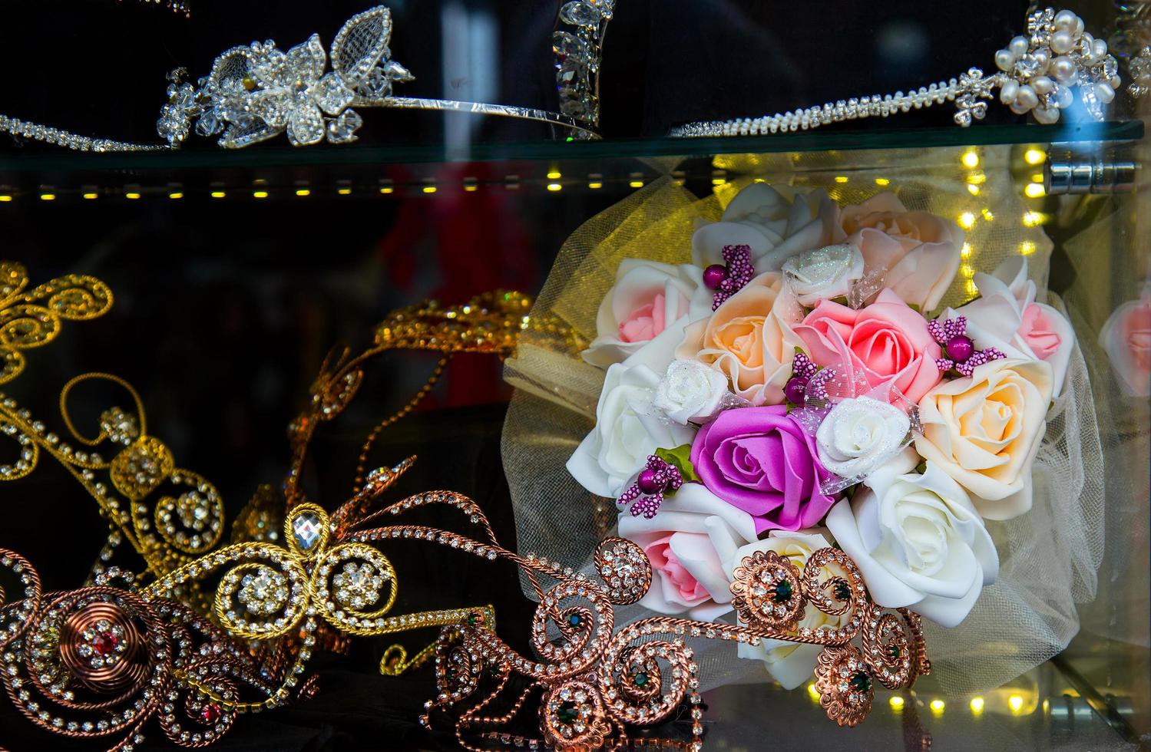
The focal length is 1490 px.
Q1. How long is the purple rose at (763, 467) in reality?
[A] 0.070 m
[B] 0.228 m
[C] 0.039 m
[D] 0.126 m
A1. A

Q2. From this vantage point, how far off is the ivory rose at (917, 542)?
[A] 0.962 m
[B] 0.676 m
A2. B

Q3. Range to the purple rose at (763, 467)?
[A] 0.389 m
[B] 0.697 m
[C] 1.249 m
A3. B

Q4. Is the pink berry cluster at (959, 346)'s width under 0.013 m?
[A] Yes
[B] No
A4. B

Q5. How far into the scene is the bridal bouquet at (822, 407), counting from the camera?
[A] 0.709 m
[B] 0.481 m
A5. A

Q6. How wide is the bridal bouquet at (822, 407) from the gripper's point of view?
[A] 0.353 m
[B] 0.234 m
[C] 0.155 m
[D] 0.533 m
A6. B

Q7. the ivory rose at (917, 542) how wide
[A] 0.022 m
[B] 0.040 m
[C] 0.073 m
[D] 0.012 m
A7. C

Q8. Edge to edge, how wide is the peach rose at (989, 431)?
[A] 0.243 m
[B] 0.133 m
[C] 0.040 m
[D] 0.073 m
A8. D

